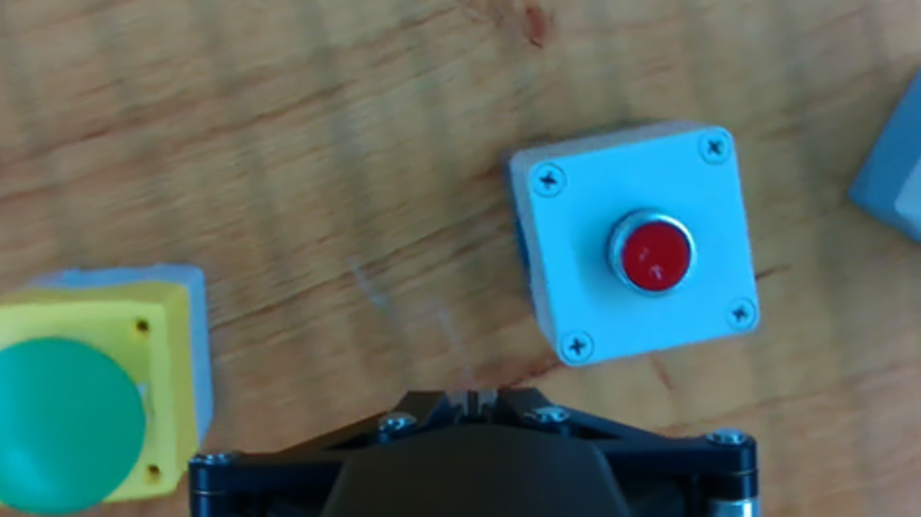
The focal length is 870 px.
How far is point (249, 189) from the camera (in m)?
0.38
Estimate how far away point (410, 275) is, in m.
0.39
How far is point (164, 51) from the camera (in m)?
0.36
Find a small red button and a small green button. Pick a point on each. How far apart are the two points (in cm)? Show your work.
Small red button: pixel (655, 255), depth ≈ 29.7 cm
Small green button: pixel (51, 407), depth ≈ 29.3 cm
Offset in the image plane ≈ 20.8 cm
Depth offset = 29.7 - 29.3 = 0.4 cm
Total distance = √(offset in the image plane² + depth offset²) = √(20.8² + 0.4²) = 20.8 cm
